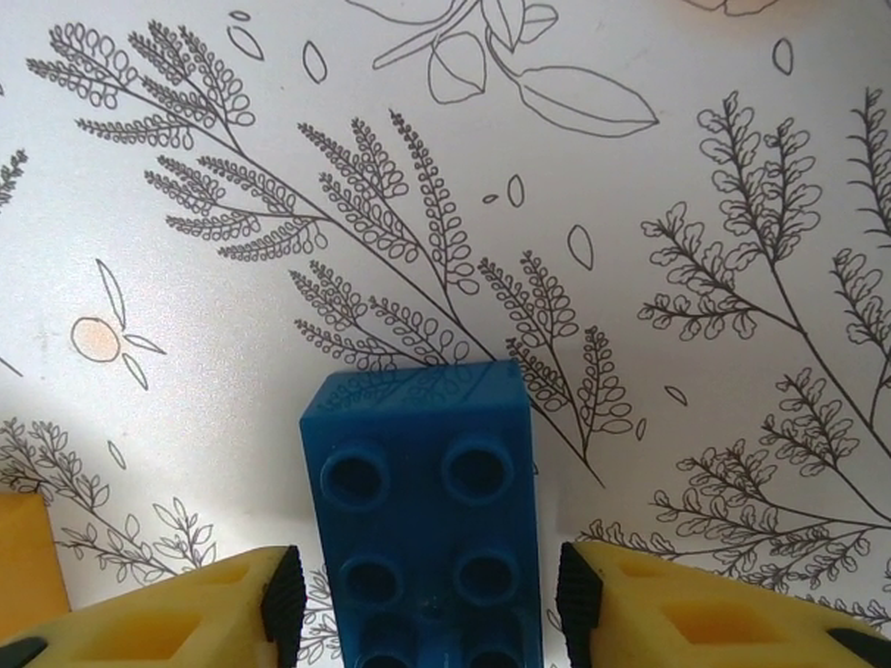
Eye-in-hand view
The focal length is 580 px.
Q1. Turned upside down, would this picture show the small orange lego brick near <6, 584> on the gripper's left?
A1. no

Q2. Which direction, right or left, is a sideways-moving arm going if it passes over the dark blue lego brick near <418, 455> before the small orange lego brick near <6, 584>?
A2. left

